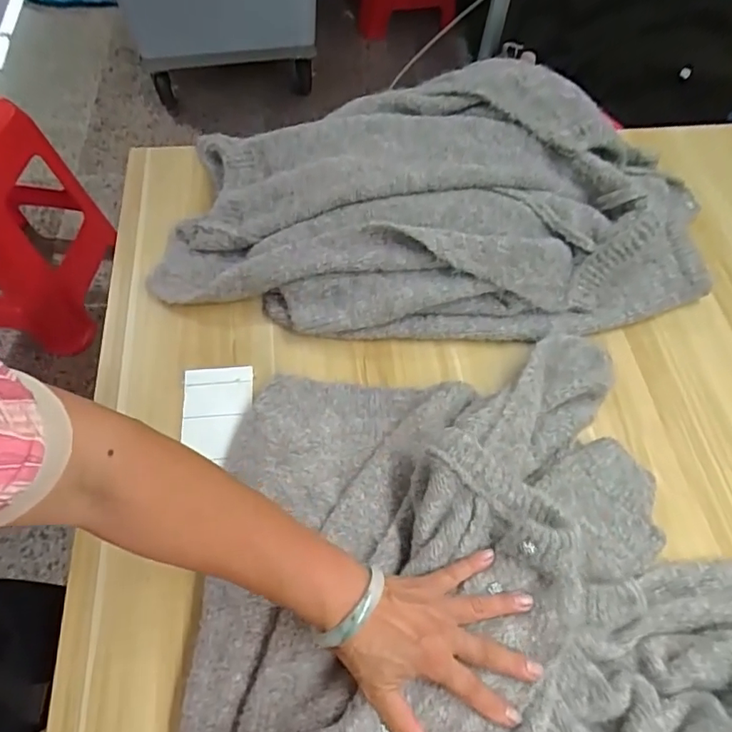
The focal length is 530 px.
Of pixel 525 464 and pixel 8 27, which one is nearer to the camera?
pixel 525 464

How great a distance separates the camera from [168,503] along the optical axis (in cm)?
32.8

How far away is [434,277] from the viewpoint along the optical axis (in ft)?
1.996

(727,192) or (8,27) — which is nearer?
(727,192)

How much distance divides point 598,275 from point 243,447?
45.6cm

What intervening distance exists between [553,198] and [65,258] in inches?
55.18

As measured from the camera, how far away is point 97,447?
0.308m

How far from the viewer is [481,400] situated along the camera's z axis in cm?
55.5

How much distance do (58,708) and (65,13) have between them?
232.4 cm

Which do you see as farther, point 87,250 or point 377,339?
point 87,250

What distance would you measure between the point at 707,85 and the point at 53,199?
6.485ft

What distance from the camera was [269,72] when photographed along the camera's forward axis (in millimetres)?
1712

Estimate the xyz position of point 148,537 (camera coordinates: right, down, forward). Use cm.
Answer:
(-14.0, 11.0, 33.8)

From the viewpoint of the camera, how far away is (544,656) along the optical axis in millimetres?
424

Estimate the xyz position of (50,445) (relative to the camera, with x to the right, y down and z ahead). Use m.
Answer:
(-0.166, 0.042, 0.276)

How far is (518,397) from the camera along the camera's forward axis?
544 mm

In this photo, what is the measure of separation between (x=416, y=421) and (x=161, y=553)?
27.7 centimetres

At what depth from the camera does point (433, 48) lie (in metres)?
1.409

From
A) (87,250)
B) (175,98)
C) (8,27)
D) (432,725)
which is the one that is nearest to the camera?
(432,725)

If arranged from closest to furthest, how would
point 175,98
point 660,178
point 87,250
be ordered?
1. point 660,178
2. point 87,250
3. point 175,98

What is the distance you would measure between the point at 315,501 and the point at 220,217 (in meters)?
0.383

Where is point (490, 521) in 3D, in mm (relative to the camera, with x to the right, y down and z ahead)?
(109, 136, 461)

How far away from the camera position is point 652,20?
4.622ft
